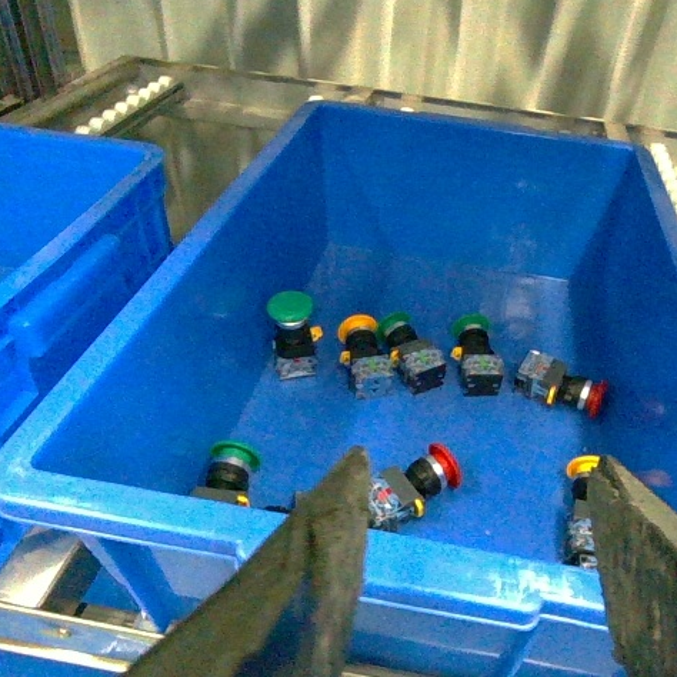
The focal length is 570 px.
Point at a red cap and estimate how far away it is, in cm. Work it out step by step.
Location: (440, 452)
Edge pixels: (435, 443), (460, 484)
Apparent span = sqrt((460 - 435)**2 + (484 - 443)**2) = 48 px
Actual span ~ 3.7 cm
Distance = focal length * actual span / apparent span = 570 * 3.7 / 48 = 43.9 cm
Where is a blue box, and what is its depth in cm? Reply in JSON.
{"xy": [370, 209], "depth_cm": 67.1}
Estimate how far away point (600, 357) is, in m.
0.54
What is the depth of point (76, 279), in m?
0.36
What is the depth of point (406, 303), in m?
0.63
